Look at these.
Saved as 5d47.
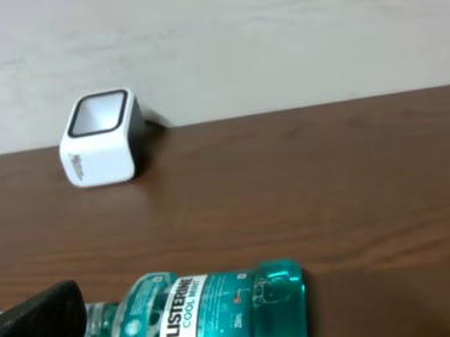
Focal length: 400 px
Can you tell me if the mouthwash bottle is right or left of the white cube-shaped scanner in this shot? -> right
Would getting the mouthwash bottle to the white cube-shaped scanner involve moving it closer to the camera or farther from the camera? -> farther
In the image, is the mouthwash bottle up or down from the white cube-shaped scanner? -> down
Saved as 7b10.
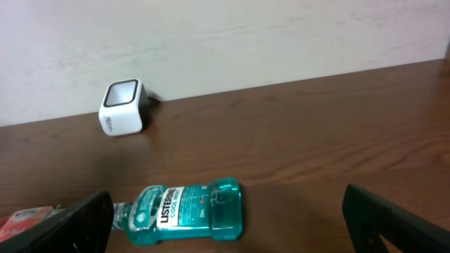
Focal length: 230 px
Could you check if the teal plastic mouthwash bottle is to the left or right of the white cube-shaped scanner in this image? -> right
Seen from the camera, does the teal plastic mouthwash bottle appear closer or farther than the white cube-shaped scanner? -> closer
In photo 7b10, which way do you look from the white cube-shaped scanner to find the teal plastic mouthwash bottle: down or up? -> down
